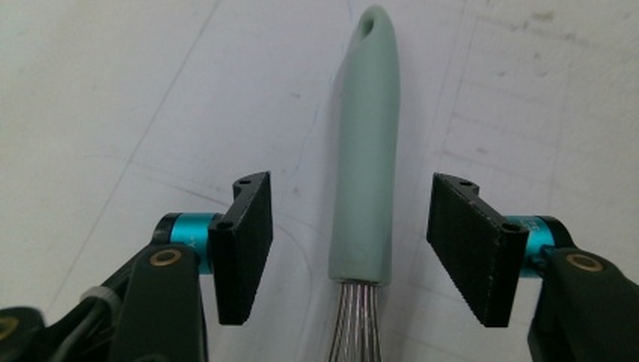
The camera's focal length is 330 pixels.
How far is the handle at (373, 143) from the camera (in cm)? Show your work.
Actual span: about 2.2 cm
Endpoints: (339, 142), (395, 145)
Span in pixels = sqrt((395 - 339)^2 + (145 - 142)^2) = 56 px
Depth = focal length * actual span / span in pixels = 330 * 2.2 / 56 = 13.0 cm
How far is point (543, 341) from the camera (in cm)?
6.5
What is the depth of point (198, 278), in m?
0.06
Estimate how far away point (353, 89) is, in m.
0.13
